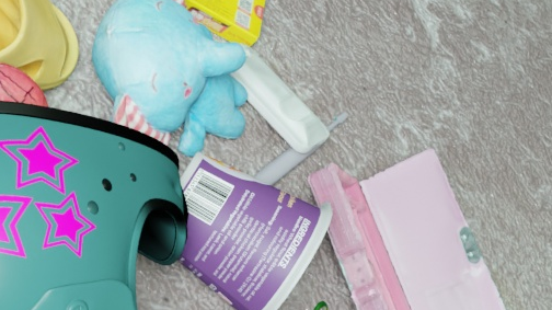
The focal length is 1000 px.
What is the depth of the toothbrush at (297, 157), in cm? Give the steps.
Edge pixels: (258, 182), (347, 116)
Physical span parallel to the image plane: about 11.1 cm
Span in the image = sqrt((347 - 258)^2 + (182 - 116)^2) = 111 px
Distance from the camera = focal length * physical span / span in the image = 1000 * 11.1 / 111 = 100.0 cm
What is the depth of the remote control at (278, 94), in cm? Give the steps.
Edge pixels: (242, 47), (328, 137)
Physical span parallel to the image plane: about 12.3 cm
Span in the image = sqrt((328 - 242)^2 + (137 - 47)^2) = 124 px
Distance from the camera = focal length * physical span / span in the image = 1000 * 12.3 / 124 = 99.2 cm
